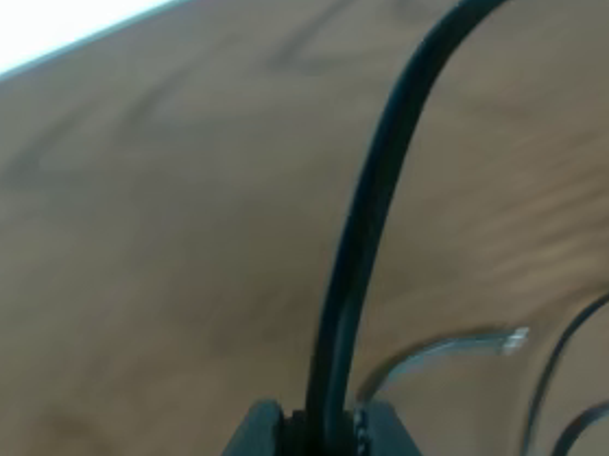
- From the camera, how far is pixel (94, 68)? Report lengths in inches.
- 20.5 inches
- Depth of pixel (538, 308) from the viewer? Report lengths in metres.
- 0.377 metres
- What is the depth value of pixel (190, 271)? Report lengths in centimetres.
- 42.6 centimetres
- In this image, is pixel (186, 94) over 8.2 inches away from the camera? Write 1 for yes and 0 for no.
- 1
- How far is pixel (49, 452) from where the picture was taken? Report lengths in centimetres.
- 38.8 centimetres
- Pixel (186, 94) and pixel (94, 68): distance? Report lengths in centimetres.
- 8.2 centimetres
